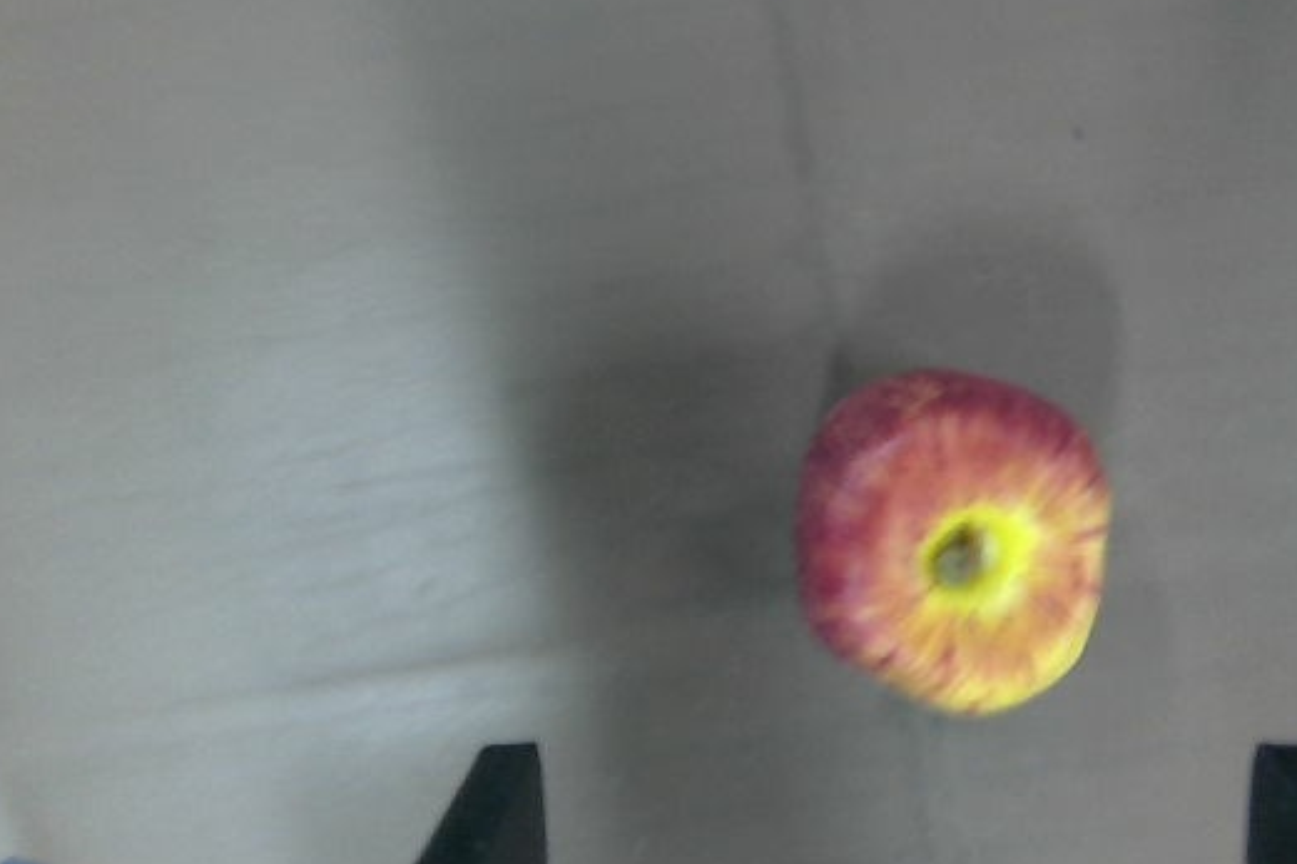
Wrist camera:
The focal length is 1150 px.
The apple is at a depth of 9.9in.
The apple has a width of 2.7in.
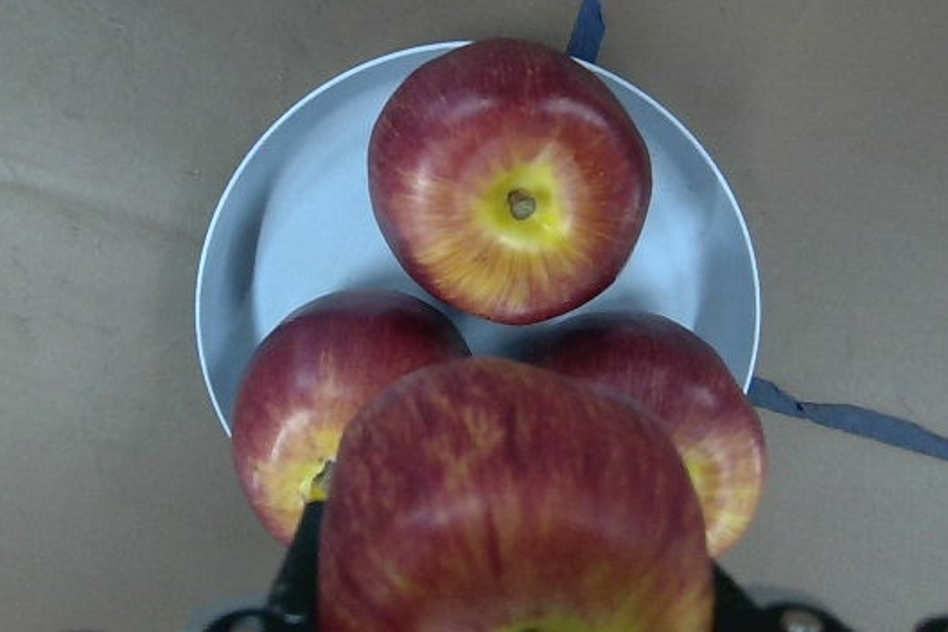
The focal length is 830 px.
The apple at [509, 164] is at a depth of 8.2in.
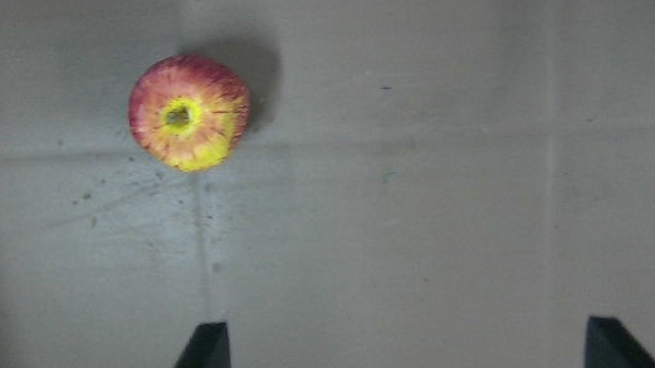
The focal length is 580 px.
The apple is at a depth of 12.9in.
